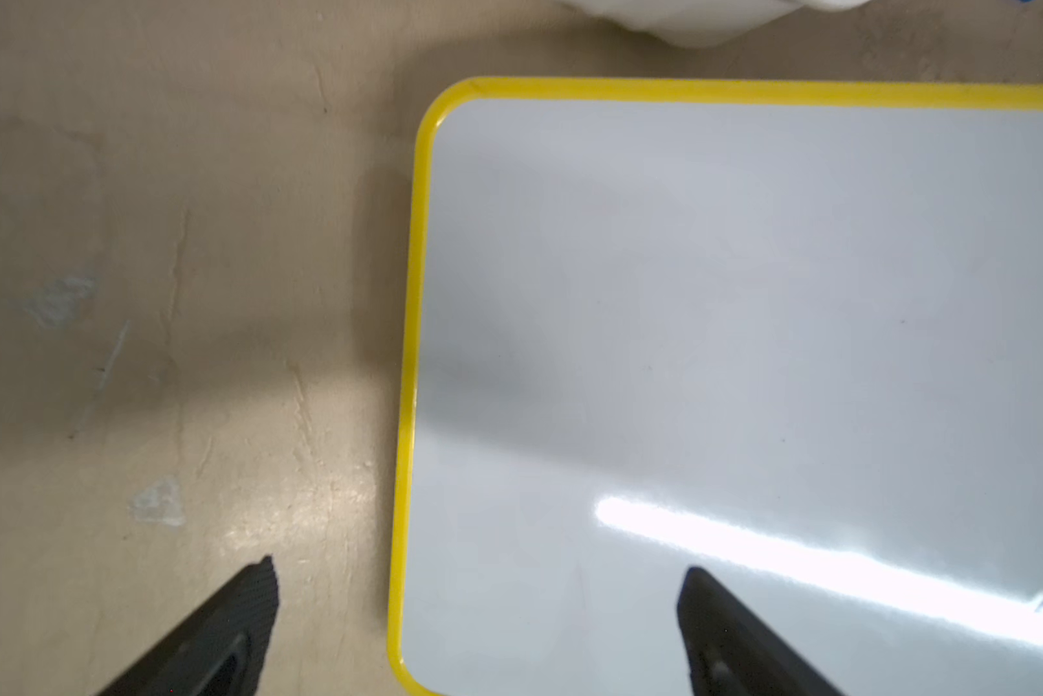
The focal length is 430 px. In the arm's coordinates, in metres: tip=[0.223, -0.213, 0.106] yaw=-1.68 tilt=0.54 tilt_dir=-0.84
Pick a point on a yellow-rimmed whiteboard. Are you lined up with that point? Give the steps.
Yellow-rimmed whiteboard: pixel (764, 327)
Going straight down, the gripper lands at: (409, 477)
Offset right in the picture ≈ 0.099 m
Offset up in the picture ≈ 0.052 m
Picture right, in the arm's axes = (cos(yaw), sin(yaw)) = (cos(-1.68), sin(-1.68)) = (-0.109, -0.994)
Picture up, in the arm's axes = (-sin(yaw), cos(yaw)) = (0.994, -0.109)
Move = offset right × picture right + offset up × picture up = 0.099 × (-0.109, -0.994) + 0.052 × (0.994, -0.109) = (0.041, -0.104) m
Goal = tip + move = (0.223, -0.213) + (0.041, -0.104) = (0.264, -0.317) m
Distance to move = √(0.041² + (-0.104)²) = 0.112 m
Lined up (within 0.02 m)? 0.112 ≥ 0.02, so no
